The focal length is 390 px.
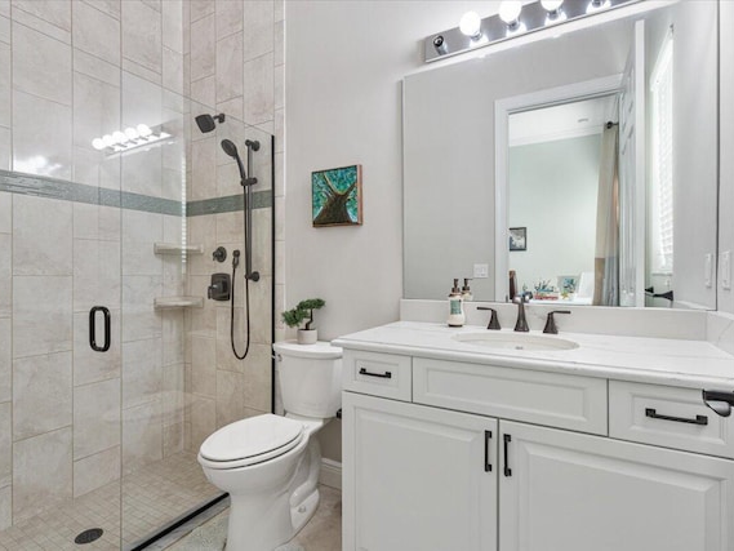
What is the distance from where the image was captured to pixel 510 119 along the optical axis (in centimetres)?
167

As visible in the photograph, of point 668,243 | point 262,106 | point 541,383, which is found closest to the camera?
point 541,383

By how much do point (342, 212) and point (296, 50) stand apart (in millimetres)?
1010

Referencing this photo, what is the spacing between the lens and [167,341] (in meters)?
2.18

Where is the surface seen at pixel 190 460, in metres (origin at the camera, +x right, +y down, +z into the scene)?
(-0.94, 0.98, 2.08)

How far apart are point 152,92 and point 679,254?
257 cm

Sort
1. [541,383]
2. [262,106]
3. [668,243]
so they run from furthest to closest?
[262,106] → [668,243] → [541,383]

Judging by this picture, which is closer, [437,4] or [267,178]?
[437,4]

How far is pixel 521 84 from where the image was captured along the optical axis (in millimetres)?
1642

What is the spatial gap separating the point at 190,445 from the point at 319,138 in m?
1.81

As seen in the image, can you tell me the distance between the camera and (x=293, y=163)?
2264 millimetres

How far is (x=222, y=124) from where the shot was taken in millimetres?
2187

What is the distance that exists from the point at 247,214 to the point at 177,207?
369 millimetres

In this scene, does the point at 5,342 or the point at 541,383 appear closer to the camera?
the point at 541,383

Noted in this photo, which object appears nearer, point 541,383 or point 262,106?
point 541,383

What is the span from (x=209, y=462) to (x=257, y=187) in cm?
146

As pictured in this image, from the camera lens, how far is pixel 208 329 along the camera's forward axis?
2.23m

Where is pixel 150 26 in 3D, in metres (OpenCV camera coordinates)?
(-1.40, -1.61, 2.53)

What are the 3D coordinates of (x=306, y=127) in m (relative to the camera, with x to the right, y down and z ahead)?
(-0.34, -0.84, 2.21)

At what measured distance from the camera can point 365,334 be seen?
1.54m

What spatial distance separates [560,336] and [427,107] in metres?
1.16

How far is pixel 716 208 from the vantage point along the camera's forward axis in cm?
125

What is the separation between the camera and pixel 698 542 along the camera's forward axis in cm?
92
